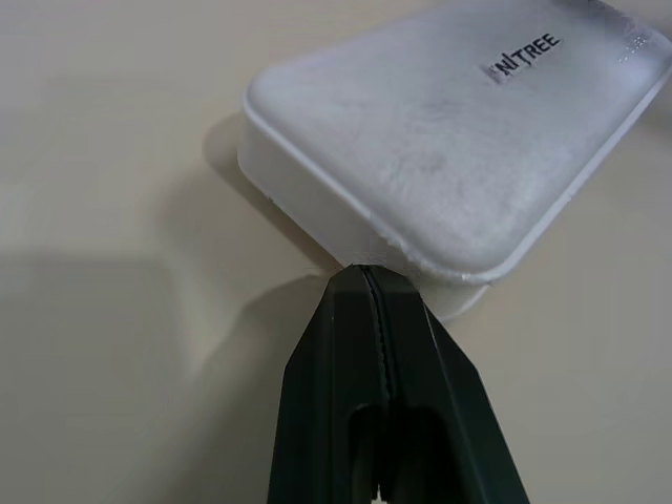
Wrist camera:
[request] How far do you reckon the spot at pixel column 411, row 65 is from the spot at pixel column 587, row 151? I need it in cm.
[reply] 6.0 cm
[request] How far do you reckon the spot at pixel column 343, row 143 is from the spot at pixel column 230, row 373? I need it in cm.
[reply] 6.2 cm
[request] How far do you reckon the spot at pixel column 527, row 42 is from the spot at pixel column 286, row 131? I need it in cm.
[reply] 11.1 cm
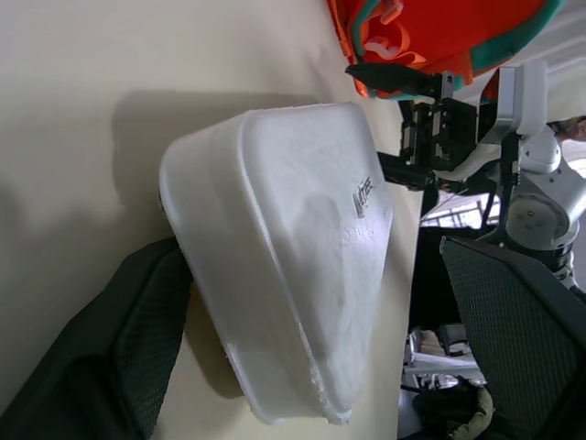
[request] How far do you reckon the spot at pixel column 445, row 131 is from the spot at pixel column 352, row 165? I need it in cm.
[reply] 13.2 cm
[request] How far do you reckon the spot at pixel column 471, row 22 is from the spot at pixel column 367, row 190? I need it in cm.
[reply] 35.8 cm
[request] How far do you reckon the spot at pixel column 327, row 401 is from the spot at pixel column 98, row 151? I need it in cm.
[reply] 8.4 cm
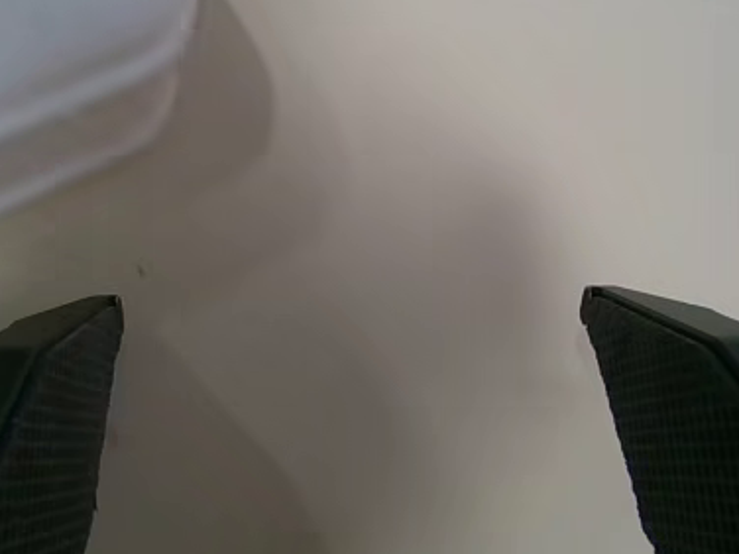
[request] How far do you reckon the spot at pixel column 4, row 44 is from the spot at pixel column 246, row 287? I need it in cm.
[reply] 4.6 cm
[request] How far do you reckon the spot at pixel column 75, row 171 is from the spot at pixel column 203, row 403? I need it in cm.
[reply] 3.6 cm
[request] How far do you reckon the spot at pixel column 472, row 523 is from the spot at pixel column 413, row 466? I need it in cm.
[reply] 1.1 cm
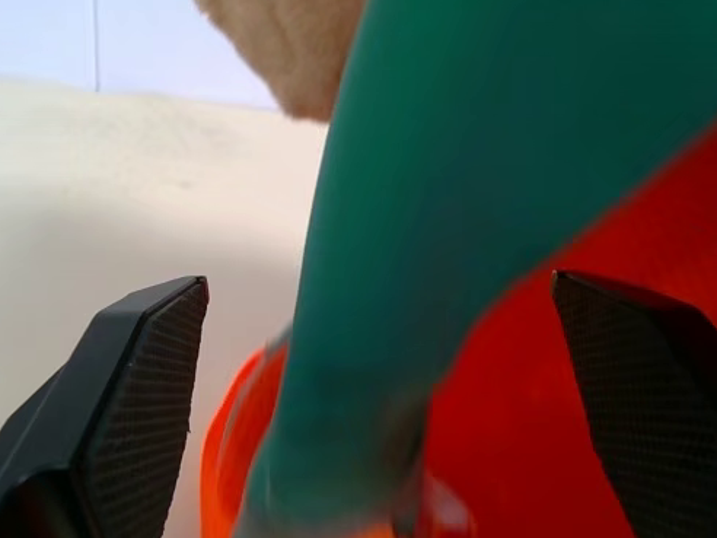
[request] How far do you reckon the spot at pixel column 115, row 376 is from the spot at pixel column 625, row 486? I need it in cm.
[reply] 7.0 cm
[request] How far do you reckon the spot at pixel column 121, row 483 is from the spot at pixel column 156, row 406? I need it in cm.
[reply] 1.3 cm
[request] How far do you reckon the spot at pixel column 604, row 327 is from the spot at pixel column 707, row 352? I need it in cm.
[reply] 1.8 cm
